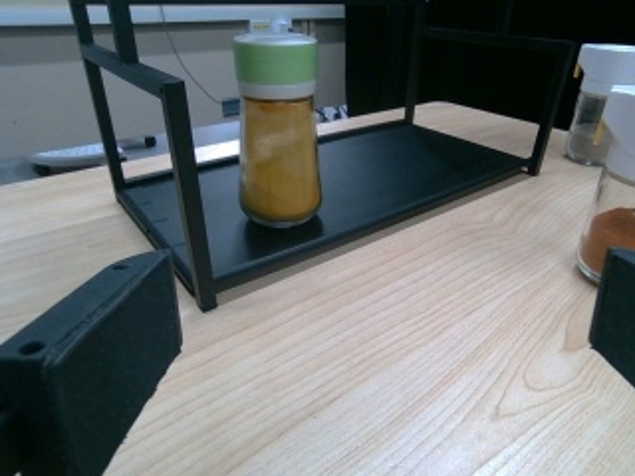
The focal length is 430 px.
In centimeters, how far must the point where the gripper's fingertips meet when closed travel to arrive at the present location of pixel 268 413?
15.1

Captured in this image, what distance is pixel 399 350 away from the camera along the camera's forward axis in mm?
268

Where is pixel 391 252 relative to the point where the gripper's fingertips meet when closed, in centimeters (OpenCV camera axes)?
(4.9, 0.6, 25.7)

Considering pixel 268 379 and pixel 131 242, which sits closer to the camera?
pixel 268 379

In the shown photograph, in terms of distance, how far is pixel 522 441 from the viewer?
0.683 feet

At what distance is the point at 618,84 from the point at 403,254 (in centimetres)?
34.9

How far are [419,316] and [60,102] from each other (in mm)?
1499

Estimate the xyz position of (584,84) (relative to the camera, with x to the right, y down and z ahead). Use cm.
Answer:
(32.6, -18.8, 50.7)

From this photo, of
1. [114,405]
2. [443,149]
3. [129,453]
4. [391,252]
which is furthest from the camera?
[443,149]

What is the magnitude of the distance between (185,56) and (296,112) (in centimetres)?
136.9

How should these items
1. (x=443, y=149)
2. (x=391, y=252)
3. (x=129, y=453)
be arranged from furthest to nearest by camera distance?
(x=443, y=149), (x=391, y=252), (x=129, y=453)

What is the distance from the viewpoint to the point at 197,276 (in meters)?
0.284

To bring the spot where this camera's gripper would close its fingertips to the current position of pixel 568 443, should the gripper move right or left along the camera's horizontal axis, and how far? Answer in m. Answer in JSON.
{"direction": "right", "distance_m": 0.110}

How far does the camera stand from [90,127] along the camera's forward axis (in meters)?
1.480

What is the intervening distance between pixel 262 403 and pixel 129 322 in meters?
0.176

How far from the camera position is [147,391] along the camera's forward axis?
82 millimetres

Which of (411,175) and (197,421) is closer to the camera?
(197,421)

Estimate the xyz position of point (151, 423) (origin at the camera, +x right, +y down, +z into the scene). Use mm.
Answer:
(-85, 96, 225)

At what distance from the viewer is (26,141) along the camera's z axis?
140.7 centimetres

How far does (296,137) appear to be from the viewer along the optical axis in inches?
13.81

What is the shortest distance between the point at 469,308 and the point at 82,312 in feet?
0.917

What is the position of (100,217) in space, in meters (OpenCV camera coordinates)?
(-0.210, -0.020, 0.426)

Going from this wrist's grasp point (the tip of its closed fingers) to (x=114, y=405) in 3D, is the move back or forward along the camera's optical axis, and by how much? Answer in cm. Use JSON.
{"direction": "back", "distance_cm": 4.0}

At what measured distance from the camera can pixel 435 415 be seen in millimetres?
225

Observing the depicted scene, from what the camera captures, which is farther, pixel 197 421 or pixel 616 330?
pixel 197 421

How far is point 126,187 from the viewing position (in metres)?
0.453

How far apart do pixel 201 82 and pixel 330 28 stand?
2.015 feet
